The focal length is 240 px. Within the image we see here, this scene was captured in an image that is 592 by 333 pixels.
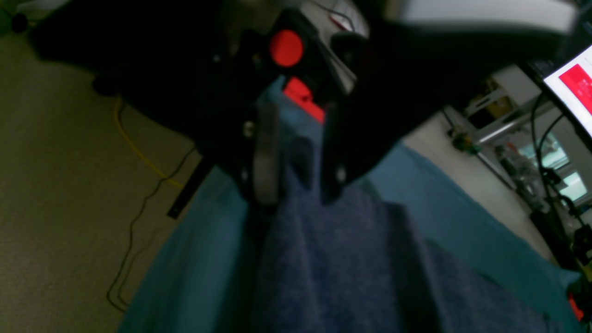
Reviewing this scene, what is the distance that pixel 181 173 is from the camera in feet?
3.31

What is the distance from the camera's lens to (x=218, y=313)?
83 millimetres

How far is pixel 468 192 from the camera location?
402 mm

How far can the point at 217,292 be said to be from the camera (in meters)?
0.08

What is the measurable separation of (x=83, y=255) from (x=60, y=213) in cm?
14.3

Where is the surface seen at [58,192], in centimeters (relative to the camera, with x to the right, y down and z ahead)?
(-71.1, 7.9, 74.6)

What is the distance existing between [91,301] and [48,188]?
36.1 centimetres

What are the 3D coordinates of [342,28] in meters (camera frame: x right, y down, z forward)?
(0.091, -0.271, 0.484)

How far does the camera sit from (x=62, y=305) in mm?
611

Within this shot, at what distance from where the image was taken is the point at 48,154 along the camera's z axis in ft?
2.57

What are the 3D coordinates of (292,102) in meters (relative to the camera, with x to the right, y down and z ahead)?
(-0.003, -0.050, 0.185)

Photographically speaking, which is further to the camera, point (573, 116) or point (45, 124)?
point (45, 124)

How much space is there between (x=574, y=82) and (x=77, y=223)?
1356 millimetres

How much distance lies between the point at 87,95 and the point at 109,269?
68.8cm

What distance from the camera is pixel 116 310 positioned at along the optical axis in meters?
0.67

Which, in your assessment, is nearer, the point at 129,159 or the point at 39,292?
the point at 39,292

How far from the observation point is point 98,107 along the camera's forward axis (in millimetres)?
973

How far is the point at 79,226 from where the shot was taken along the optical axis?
2.394 feet

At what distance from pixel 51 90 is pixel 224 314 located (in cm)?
123.7

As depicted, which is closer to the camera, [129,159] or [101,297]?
[101,297]

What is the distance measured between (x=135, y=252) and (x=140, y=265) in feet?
0.15
